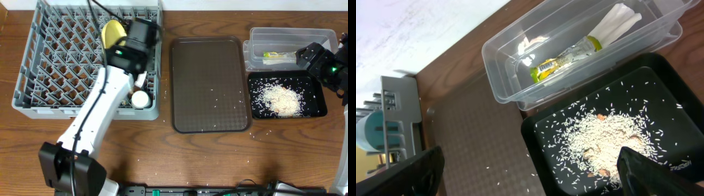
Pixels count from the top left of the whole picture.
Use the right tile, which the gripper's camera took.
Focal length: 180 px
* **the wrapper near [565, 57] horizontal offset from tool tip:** 7 centimetres to the right
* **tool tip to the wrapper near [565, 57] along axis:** 25 centimetres
